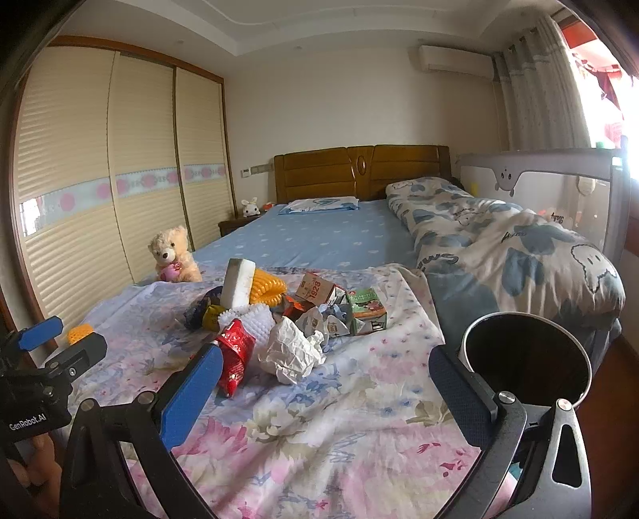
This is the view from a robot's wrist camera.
I'm wondering how far the surface at (x=481, y=434) is from the surface at (x=153, y=165). Roughly is fine.

roughly 2.2m

What's the as-the-crow-flies distance from the surface at (x=130, y=157) to the surface at (x=285, y=355)? Roughly is fine.

Approximately 1.9m.

Which one is more distant from the lens: the surface at (x=260, y=231) or the surface at (x=481, y=434)?

The surface at (x=260, y=231) is more distant.

Which is further off, the surface at (x=130, y=157) or the surface at (x=153, y=165)?

the surface at (x=153, y=165)

Which is closer to where the photo was taken from, the surface at (x=285, y=355) or the surface at (x=269, y=249)?

That's the surface at (x=285, y=355).

please estimate depth for the surface at (x=453, y=95)
Roughly is fine.

That's 1.8m.

distance the surface at (x=260, y=231) and the surface at (x=453, y=95)
Roughly is fine.

About 2.3m, straight-line.

